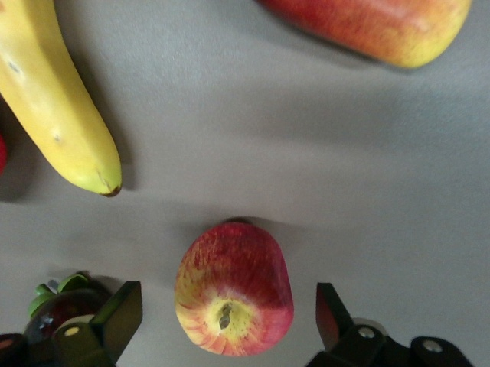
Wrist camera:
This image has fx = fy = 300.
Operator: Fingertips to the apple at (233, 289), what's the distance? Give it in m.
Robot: Approx. 0.019 metres
